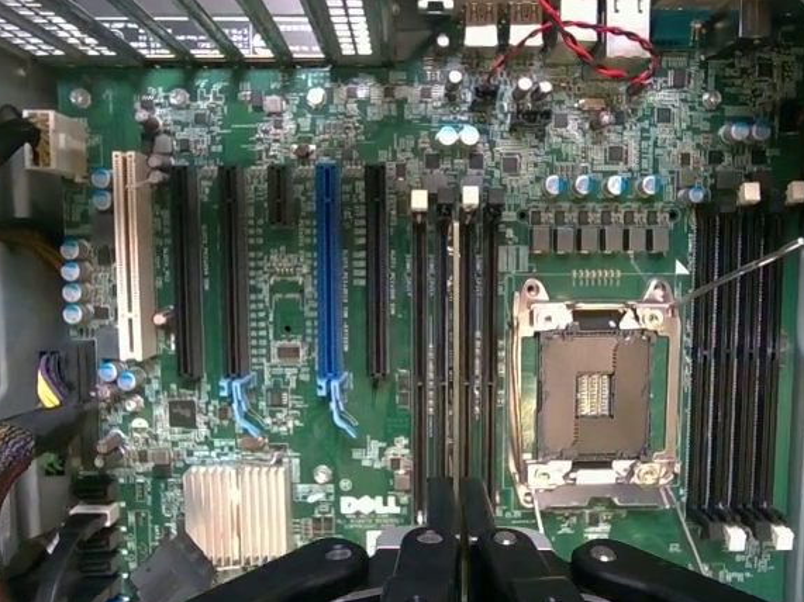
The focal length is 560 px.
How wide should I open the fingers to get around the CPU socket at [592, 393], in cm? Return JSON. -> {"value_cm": 7.8}
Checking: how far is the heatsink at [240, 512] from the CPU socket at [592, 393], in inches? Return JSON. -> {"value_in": 6.5}
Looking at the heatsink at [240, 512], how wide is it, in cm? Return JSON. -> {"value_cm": 4.5}
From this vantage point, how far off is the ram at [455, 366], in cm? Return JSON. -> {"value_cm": 24.0}
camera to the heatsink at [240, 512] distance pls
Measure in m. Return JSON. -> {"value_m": 0.243}
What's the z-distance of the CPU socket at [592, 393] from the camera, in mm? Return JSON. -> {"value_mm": 247}
